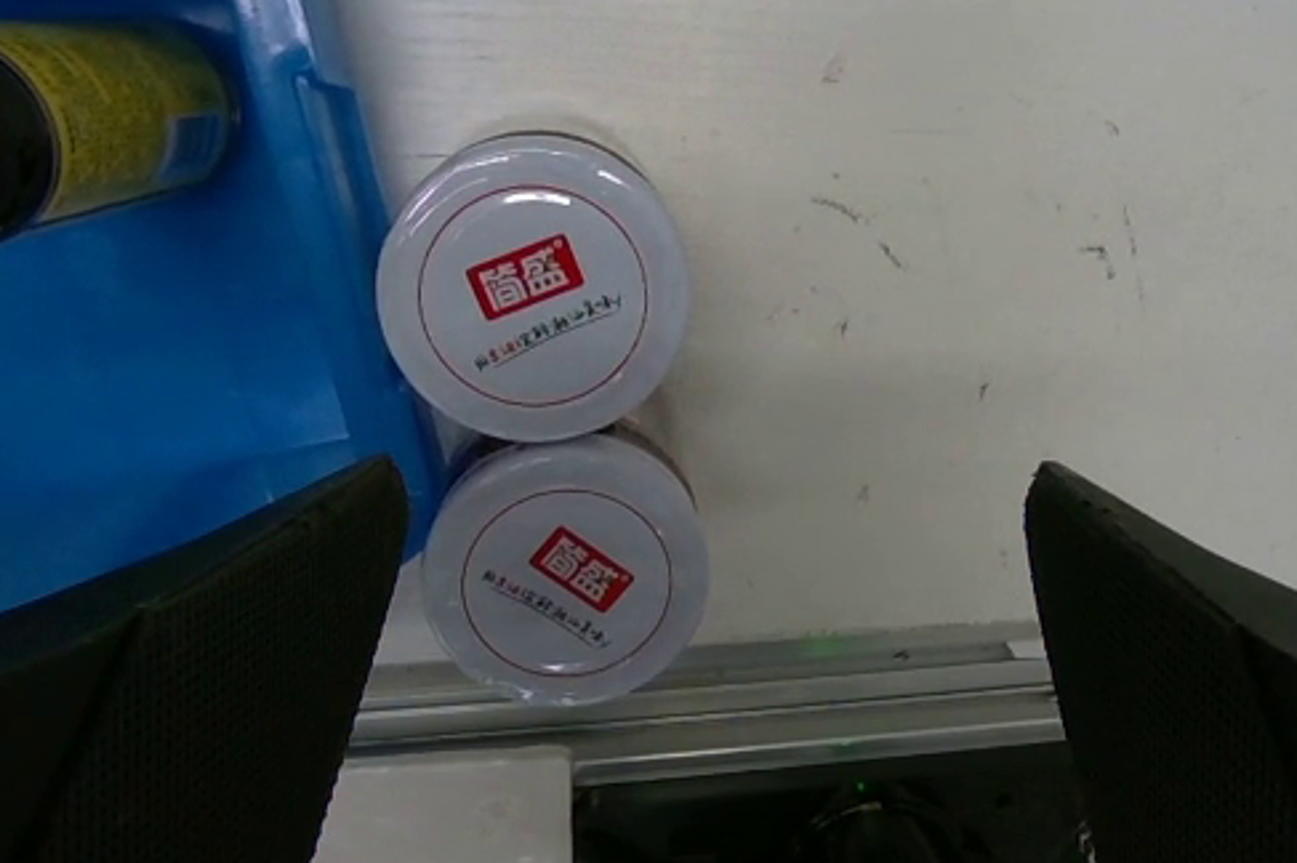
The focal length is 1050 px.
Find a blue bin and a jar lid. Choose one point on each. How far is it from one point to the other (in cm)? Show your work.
Blue bin: pixel (131, 374), depth ≈ 28.4 cm
Jar lid: pixel (563, 552), depth ≈ 22.1 cm
Gap in the image plane ≈ 13.6 cm
Depth gap = 28.4 − 22.1 = 6.3 cm
Total distance = √(gap in the image plane² + depth gap²) = √(13.6² + 6.3²) = 15.0 cm
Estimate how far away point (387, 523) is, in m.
0.142
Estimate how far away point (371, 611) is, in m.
0.137
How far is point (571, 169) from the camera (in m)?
0.201
